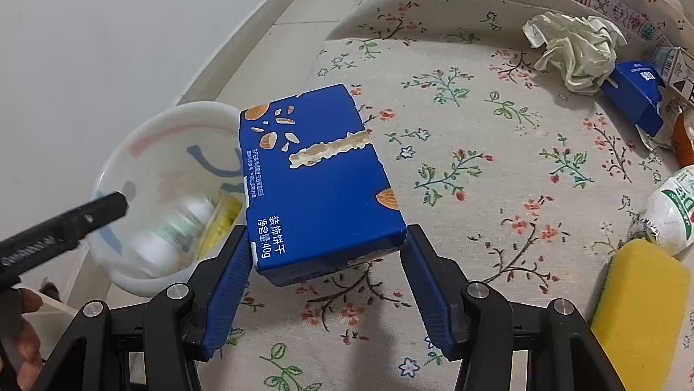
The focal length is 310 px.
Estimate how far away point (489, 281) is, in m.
0.131
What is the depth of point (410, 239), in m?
0.099
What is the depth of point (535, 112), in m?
0.186
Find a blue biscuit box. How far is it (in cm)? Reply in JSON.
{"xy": [322, 180], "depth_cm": 12.3}
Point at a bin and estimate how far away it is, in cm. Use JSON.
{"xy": [146, 140], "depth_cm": 28.5}
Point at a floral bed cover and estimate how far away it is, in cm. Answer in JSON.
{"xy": [477, 111], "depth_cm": 19.8}
